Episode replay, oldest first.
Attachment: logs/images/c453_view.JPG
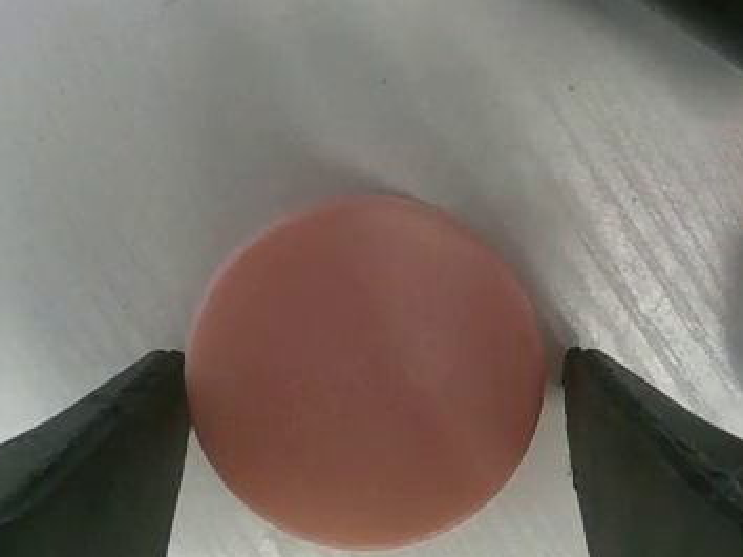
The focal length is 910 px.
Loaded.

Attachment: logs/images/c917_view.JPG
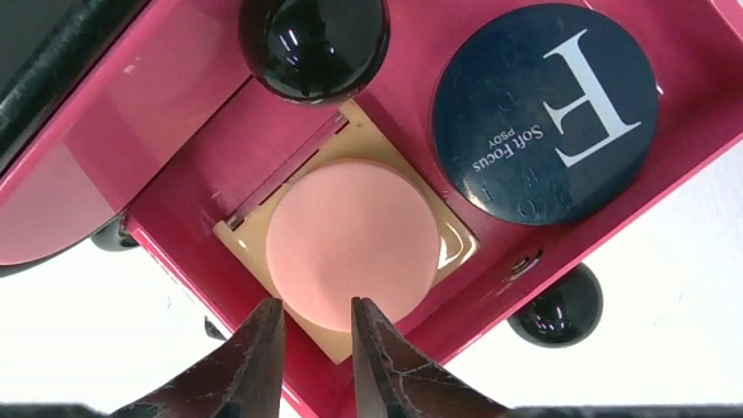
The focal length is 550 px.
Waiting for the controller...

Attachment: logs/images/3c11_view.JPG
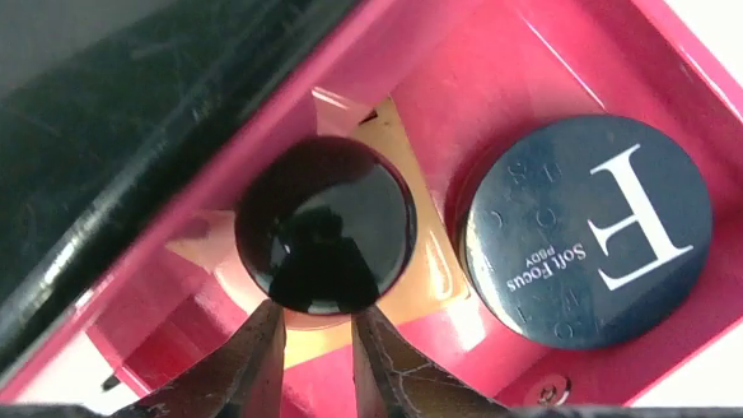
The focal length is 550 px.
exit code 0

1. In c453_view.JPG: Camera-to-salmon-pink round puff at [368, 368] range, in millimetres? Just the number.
137
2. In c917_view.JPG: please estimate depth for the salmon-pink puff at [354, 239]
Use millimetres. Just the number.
176
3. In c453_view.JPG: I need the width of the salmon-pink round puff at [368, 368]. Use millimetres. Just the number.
55
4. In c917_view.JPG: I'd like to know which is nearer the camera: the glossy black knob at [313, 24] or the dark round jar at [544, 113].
glossy black knob
